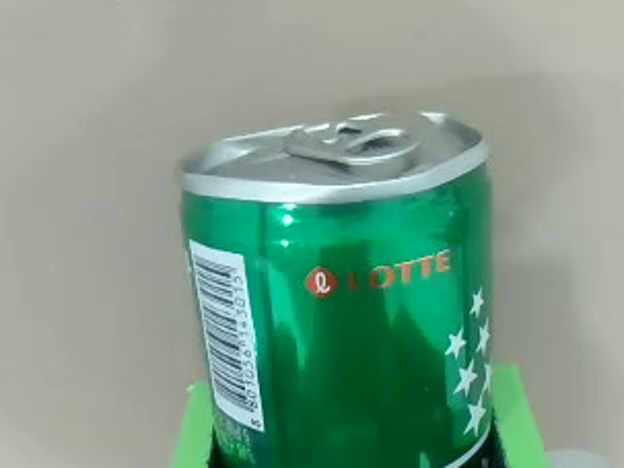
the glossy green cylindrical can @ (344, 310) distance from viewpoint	101 millimeters.
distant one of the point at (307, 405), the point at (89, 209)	The point at (89, 209).
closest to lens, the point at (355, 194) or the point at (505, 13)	The point at (355, 194).
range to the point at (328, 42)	153 millimeters.
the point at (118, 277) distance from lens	169 millimeters.
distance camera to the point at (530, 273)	172 millimeters.
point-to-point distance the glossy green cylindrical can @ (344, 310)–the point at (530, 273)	86 millimeters.
